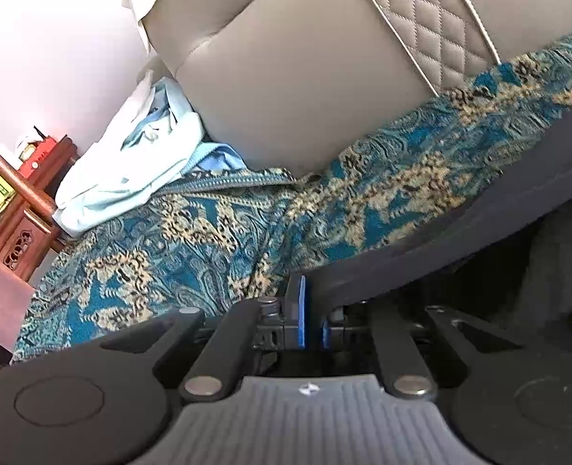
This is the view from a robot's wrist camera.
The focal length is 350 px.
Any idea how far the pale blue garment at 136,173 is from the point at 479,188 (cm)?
43.3 centimeters or so.

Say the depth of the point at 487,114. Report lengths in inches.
11.4 inches, roughly.

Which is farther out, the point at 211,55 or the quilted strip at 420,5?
That's the point at 211,55.

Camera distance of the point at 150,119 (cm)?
Roughly 57.5 centimeters from the viewpoint.

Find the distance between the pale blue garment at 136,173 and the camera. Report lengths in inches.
The depth is 18.7 inches.

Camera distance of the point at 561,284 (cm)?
Estimated at 13.5 centimeters.

